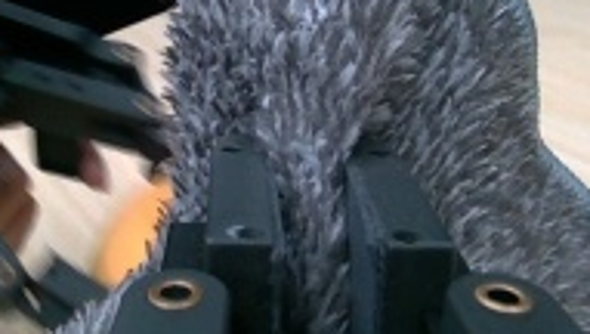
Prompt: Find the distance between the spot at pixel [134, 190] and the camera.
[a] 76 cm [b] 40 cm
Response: b

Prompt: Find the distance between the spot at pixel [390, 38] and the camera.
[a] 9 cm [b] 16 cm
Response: a

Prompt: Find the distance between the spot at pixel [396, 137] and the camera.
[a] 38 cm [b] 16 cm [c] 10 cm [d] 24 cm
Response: c

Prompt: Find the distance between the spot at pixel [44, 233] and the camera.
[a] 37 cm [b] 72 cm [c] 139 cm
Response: a

